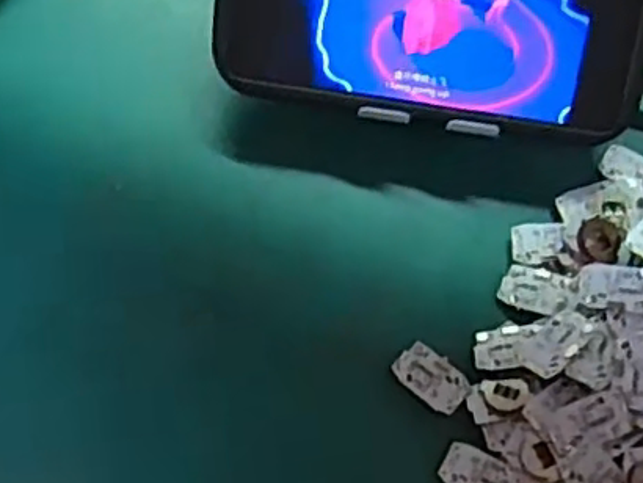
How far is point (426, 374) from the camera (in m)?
0.357
